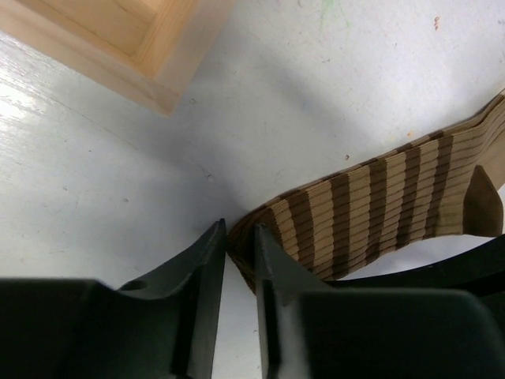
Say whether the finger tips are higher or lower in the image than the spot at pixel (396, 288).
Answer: In the image, the finger tips appear higher than the spot at pixel (396, 288).
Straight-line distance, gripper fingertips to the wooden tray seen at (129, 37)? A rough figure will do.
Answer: I'd put it at 9cm.
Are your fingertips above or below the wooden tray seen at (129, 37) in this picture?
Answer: The fingertips appear below the wooden tray seen at (129, 37) in the picture.
